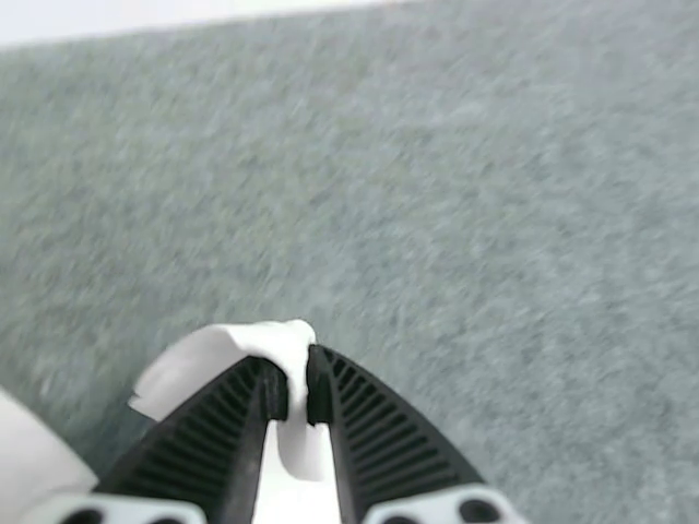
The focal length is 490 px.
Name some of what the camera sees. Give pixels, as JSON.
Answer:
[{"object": "white shirt", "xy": [235, 349]}]

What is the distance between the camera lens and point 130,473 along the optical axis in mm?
81

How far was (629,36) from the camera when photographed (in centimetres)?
37.8

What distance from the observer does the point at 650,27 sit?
0.387 meters

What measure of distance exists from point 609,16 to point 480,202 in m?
0.238

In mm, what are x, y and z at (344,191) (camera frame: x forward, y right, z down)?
(274, -7, -40)

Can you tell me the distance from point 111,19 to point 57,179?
0.505 feet

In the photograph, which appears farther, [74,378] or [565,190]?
[565,190]

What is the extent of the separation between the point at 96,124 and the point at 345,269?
0.176 m

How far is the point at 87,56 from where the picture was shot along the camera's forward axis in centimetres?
32.6

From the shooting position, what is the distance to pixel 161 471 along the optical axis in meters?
0.082

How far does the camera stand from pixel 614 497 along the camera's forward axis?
0.638 feet

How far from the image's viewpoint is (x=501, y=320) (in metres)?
0.235

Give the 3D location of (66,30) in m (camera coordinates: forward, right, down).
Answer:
(0.341, -0.202, -0.161)

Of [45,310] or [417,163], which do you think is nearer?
[45,310]

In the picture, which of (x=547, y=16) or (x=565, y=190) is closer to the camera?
(x=565, y=190)

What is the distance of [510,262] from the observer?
25.4 cm

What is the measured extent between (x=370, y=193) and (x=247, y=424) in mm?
191
